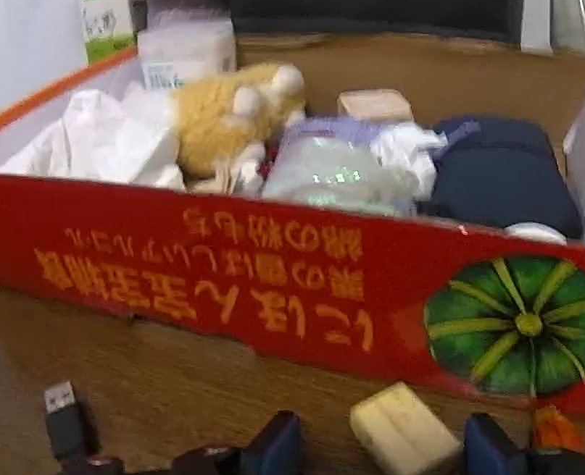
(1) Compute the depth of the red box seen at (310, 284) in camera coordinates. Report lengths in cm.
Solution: 16.6cm, roughly.
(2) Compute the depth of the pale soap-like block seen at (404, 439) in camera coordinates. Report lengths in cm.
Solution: 14.6cm, roughly.
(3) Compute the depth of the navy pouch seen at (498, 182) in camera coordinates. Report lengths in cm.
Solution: 23.5cm, roughly.
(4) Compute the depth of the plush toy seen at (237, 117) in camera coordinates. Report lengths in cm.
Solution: 29.9cm, roughly.
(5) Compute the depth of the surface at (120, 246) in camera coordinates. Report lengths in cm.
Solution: 19.3cm, roughly.
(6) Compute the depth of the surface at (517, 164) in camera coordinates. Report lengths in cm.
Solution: 24.8cm, roughly.
